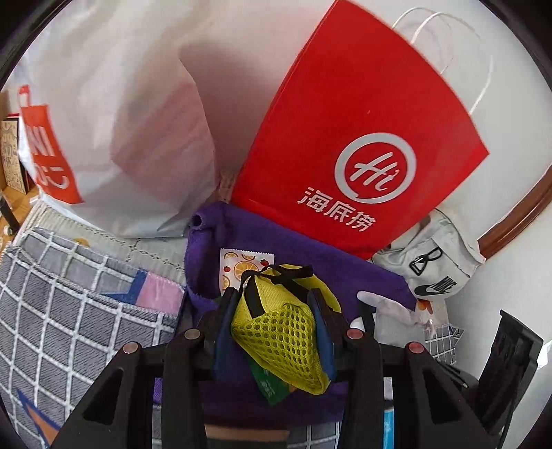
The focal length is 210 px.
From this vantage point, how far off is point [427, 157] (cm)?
~15.4 cm
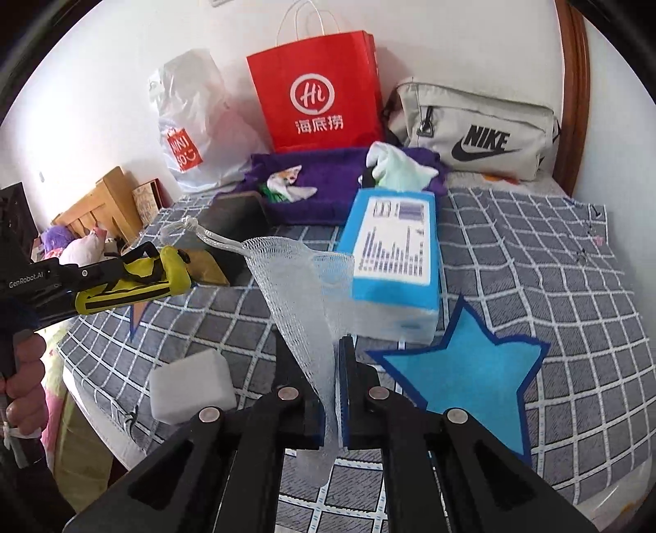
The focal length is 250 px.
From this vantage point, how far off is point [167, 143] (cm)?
~41.4 cm
